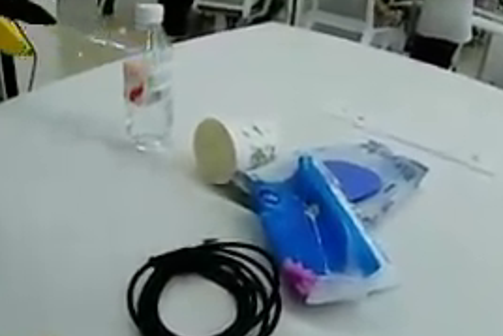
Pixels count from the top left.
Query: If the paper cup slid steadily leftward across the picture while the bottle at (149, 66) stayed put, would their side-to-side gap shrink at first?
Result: yes
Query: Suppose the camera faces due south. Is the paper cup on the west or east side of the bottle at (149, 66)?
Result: west
